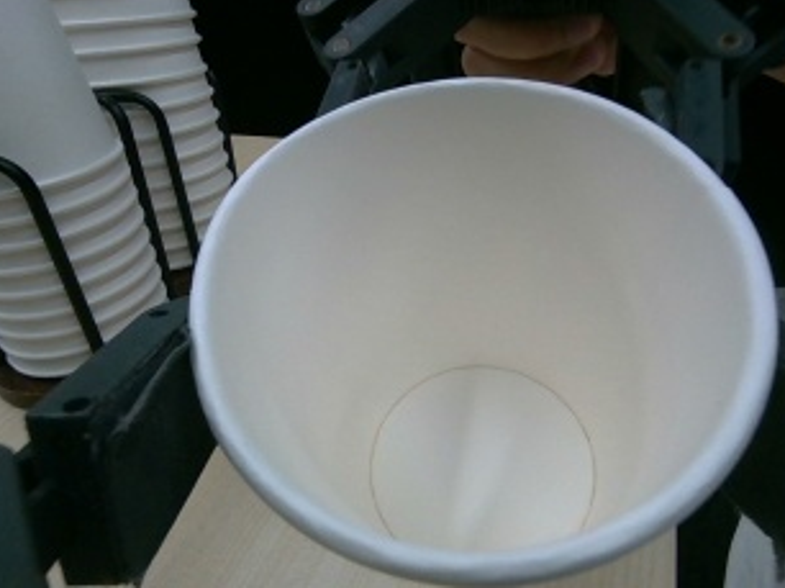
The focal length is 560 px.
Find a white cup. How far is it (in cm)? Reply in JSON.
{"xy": [483, 311], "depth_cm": 12.5}
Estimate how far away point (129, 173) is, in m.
0.28
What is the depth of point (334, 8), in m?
0.17
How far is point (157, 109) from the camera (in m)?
0.30
